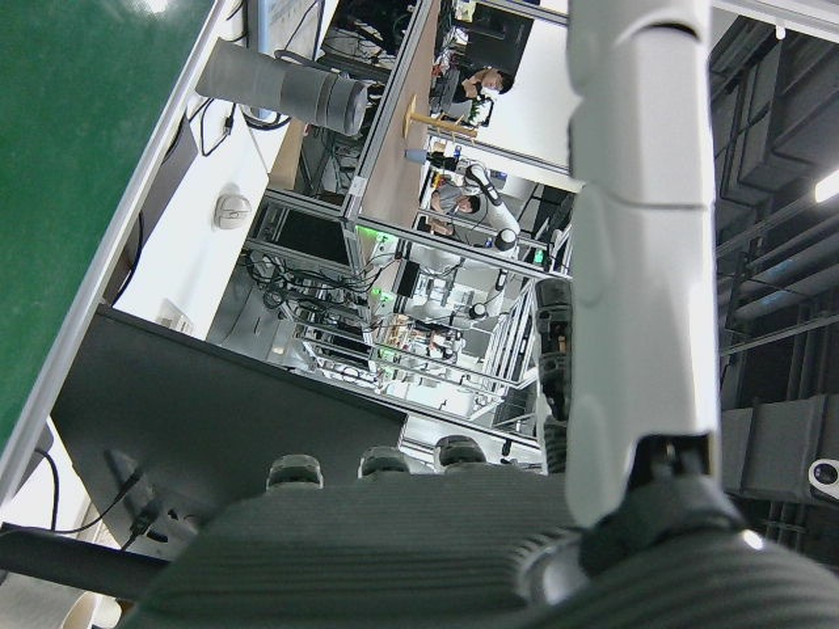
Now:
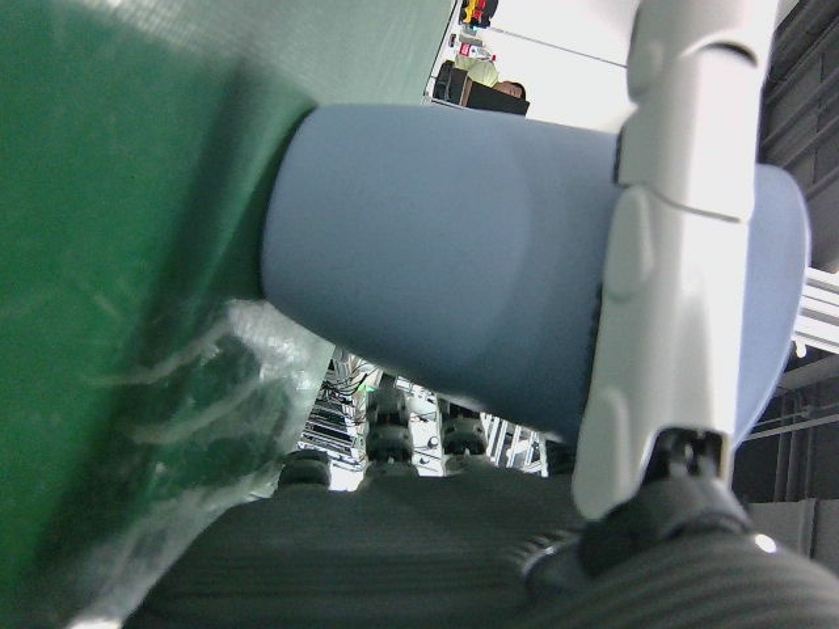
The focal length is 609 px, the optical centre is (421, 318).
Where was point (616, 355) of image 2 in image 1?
moved
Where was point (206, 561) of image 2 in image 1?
on the gripper
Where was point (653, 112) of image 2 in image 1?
moved
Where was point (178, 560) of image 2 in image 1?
on the gripper
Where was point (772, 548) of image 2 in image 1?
on the gripper
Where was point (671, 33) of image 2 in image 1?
moved
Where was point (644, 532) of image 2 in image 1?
on the gripper
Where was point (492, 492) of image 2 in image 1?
on the gripper
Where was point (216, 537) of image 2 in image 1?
on the gripper
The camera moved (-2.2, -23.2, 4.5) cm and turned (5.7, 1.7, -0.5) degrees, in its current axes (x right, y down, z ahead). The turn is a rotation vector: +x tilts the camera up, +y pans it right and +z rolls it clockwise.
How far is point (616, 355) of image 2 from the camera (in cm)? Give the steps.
In image 1: it moved, so can't triangulate
Depth: about 7.9 cm
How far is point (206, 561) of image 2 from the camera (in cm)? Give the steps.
In image 1: it moves with the camera, so can't triangulate
Depth: about 9.5 cm
